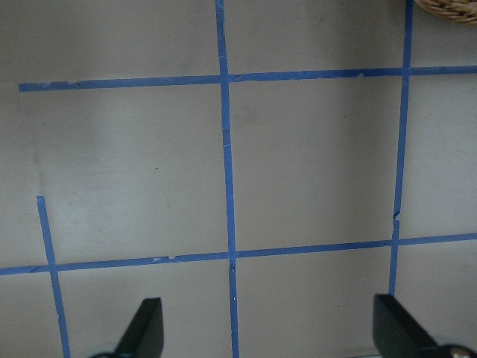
To grasp the basket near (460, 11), the jaws have to slide right.
